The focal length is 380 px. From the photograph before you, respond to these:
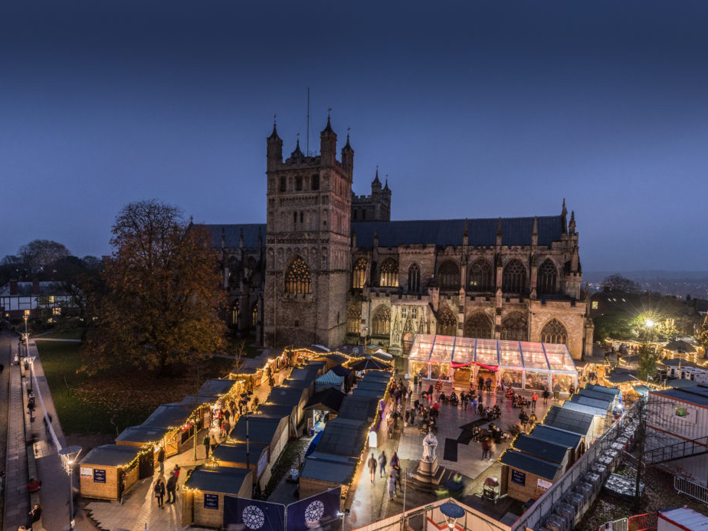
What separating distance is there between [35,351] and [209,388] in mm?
26246

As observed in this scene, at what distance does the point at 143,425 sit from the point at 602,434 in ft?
66.1

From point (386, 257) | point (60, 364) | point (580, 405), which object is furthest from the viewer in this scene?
point (386, 257)

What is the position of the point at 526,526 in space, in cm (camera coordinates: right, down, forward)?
(495, 748, 1074)

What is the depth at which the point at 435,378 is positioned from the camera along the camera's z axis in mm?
28031

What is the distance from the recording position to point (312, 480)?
1273cm

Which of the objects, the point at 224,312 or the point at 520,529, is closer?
the point at 520,529

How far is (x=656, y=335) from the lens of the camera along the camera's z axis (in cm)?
4403

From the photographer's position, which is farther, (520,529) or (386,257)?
(386,257)

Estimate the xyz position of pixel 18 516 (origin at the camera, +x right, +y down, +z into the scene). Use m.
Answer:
(-11.04, 8.26, 12.55)

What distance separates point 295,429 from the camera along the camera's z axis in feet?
63.2

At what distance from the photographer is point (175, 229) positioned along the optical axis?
27.1 meters

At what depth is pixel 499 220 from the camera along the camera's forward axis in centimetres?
3841

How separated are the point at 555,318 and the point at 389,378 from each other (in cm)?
1790

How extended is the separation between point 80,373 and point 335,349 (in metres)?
20.0

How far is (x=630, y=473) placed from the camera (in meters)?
16.2

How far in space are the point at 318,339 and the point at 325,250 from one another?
8.45 m

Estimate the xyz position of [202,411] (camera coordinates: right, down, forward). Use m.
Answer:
(-7.65, 7.37, 19.17)

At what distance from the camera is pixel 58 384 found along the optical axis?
1031 inches

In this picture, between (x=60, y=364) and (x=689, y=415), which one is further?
(x=60, y=364)

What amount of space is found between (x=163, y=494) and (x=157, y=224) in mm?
18804

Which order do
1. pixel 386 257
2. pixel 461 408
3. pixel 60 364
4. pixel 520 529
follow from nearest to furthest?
pixel 520 529 → pixel 461 408 → pixel 60 364 → pixel 386 257

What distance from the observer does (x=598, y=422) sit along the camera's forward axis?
18622 millimetres
